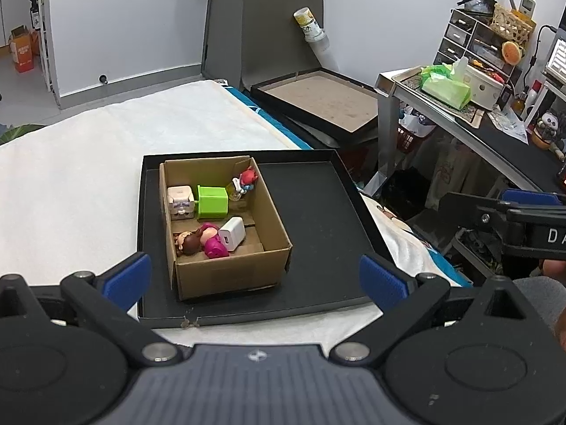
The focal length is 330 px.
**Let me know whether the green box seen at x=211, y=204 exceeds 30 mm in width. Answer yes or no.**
yes

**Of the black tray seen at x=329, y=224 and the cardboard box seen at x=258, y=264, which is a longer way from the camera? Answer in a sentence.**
For the black tray seen at x=329, y=224 versus the cardboard box seen at x=258, y=264, the deeper object is the black tray.

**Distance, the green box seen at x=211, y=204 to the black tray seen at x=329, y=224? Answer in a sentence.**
The real-world distance between the green box seen at x=211, y=204 and the black tray seen at x=329, y=224 is approximately 229 mm.

